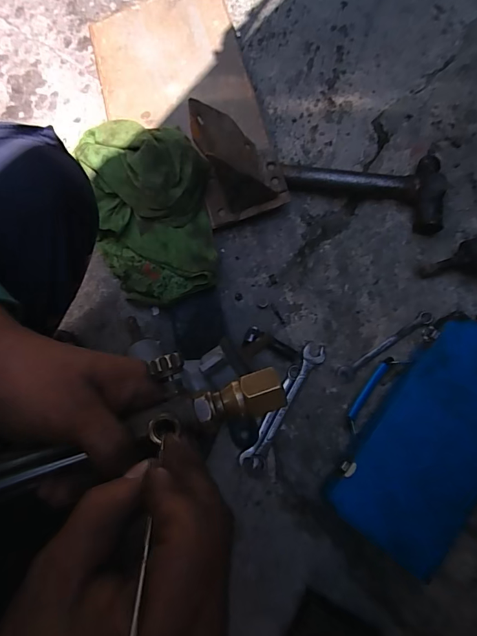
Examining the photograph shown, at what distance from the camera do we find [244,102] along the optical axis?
25.88 inches

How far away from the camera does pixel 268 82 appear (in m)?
0.73

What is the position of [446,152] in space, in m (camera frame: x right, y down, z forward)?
(0.344, -0.274, 0.632)

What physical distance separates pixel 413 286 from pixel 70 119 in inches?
26.85

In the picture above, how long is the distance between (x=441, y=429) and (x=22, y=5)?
43.42 inches

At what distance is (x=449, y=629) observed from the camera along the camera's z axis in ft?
1.64

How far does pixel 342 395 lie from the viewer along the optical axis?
22.13 inches

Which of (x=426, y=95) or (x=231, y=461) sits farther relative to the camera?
(x=426, y=95)

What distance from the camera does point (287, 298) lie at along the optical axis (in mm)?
621

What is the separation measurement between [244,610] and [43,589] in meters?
0.49

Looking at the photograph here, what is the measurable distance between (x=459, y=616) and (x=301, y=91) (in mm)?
859

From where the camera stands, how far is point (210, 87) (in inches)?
26.43

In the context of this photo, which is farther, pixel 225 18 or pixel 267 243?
pixel 225 18

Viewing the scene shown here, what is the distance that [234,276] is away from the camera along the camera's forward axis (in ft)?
2.07

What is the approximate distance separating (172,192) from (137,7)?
478 mm

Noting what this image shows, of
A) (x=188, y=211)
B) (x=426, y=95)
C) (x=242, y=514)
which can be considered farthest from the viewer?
(x=426, y=95)

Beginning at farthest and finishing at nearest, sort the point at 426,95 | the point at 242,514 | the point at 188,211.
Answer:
the point at 426,95 > the point at 188,211 > the point at 242,514

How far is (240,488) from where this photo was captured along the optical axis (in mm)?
552

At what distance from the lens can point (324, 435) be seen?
21.60 inches

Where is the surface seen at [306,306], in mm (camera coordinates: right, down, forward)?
(109, -19, 619)

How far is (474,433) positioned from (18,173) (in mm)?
574

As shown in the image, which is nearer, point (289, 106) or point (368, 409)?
point (368, 409)

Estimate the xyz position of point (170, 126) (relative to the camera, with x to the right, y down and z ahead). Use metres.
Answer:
(-0.117, -0.329, 0.657)
